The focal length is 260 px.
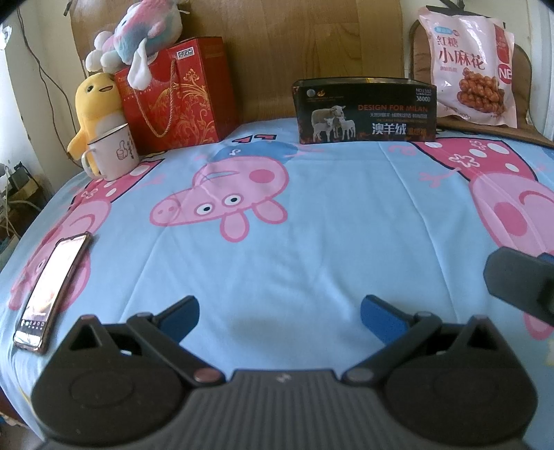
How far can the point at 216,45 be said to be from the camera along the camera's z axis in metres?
0.35

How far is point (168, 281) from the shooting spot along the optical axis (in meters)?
0.18

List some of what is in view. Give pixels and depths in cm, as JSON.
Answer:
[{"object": "black open box", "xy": [365, 110], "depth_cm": 29.2}, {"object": "pink snack bag", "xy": [471, 66], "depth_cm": 29.1}, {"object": "cartoon bedsheet", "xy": [312, 242], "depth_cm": 19.2}]

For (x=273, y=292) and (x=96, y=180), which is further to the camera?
(x=96, y=180)

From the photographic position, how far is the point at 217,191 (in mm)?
271

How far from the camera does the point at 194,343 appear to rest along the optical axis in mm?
145

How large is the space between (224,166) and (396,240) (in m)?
0.23

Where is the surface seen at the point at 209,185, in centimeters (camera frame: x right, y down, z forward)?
(-8.5, -6.0, 28.4)

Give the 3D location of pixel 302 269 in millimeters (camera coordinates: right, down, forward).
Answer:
(13, 22, 175)

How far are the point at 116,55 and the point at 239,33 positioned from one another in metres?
0.24

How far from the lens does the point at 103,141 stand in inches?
13.25

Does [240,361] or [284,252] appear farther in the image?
[284,252]

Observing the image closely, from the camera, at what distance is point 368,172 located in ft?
0.83

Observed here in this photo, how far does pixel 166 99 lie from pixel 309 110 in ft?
0.85

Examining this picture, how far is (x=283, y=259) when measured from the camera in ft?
0.61

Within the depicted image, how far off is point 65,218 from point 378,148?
0.49m

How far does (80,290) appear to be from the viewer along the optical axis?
0.19 meters
